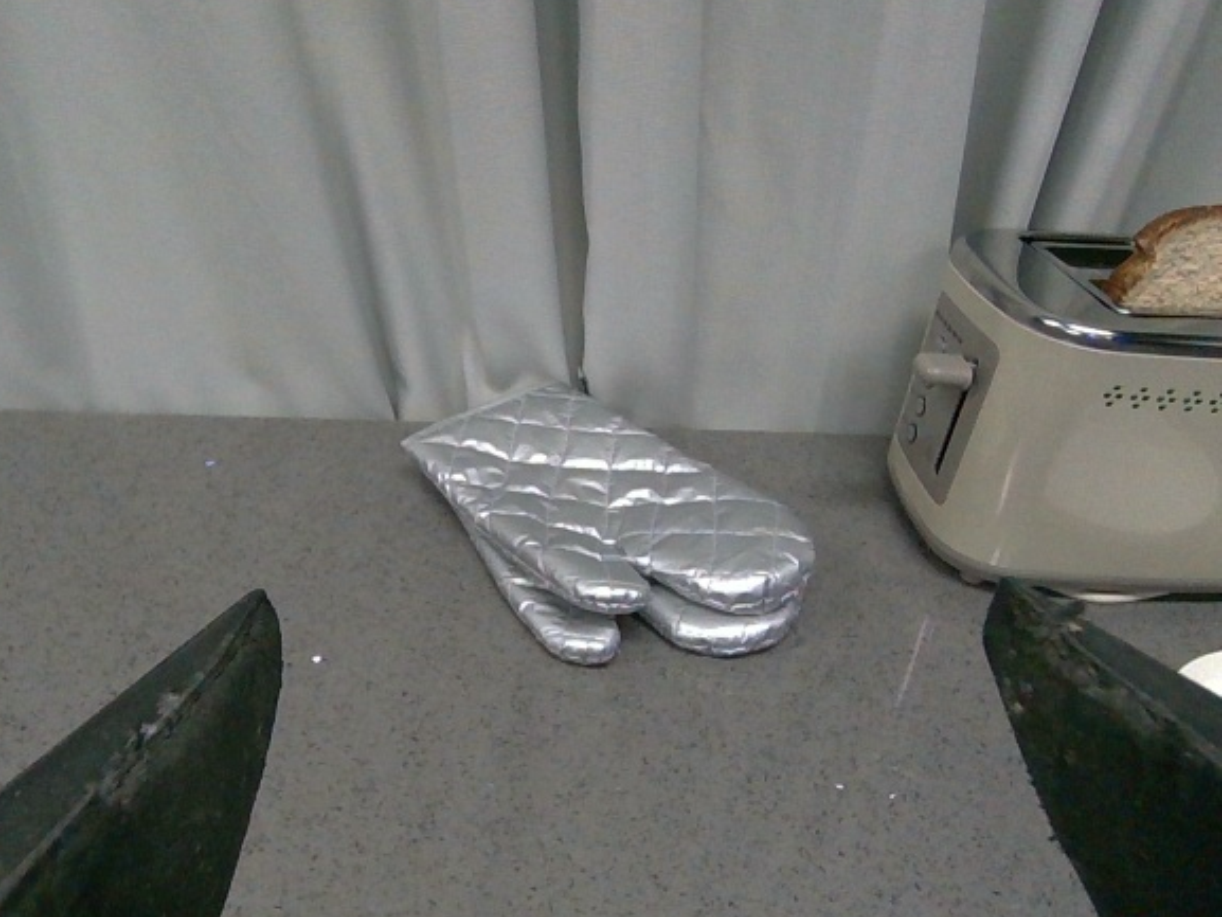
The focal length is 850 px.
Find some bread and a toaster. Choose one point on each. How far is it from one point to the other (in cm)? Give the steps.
Bread: pixel (1172, 272), depth ≈ 45.2 cm
Toaster: pixel (1055, 452), depth ≈ 46.6 cm
Difference across the image ≈ 11.2 cm
Depth difference = 46.6 - 45.2 = 1.4 cm
Distance = √(difference across the image² + depth difference²) = √(11.2² + 1.4²) = 11.3 cm
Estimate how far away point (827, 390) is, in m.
0.672
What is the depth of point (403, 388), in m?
0.686
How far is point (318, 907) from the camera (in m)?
0.353
